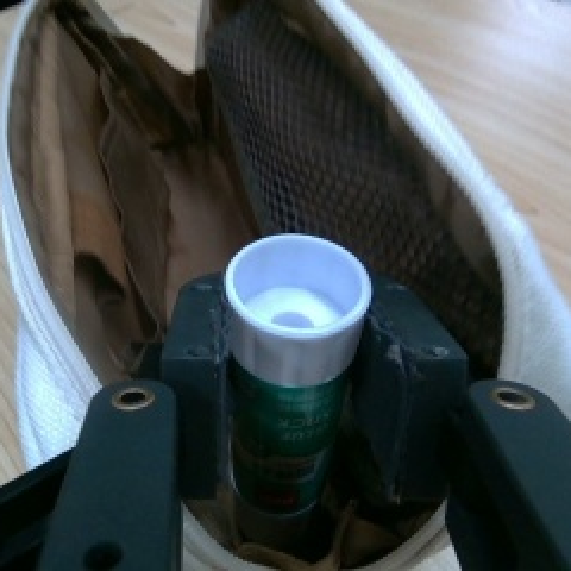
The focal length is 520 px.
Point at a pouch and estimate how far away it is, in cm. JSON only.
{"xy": [289, 170], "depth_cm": 16.1}
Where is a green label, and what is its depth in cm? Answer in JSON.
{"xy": [286, 417], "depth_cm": 9.1}
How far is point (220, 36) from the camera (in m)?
0.198
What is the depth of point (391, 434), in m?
0.077
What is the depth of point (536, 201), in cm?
23.3
